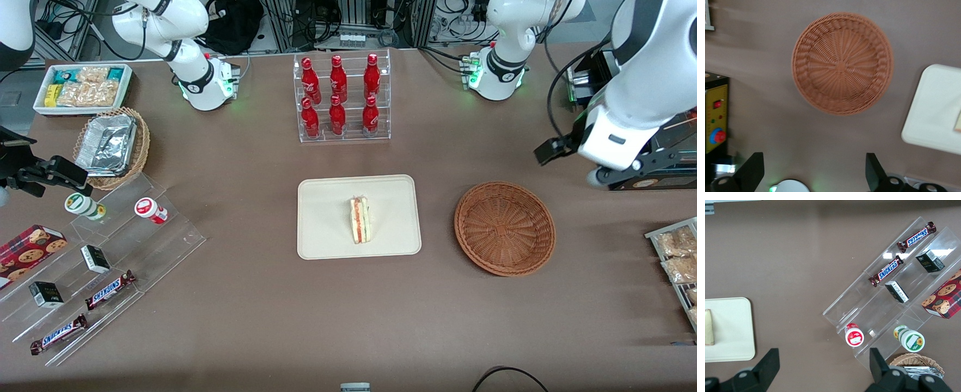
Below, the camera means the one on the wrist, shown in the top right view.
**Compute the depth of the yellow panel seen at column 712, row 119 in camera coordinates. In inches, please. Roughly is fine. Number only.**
22

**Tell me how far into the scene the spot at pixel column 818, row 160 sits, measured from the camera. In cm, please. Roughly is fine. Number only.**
66

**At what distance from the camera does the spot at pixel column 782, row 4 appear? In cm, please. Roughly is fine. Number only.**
53

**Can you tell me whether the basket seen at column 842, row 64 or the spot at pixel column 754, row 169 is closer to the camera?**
spot at pixel column 754, row 169

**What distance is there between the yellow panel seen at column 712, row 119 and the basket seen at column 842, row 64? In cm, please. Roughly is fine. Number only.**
47

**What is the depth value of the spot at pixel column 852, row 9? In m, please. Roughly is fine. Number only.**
0.51

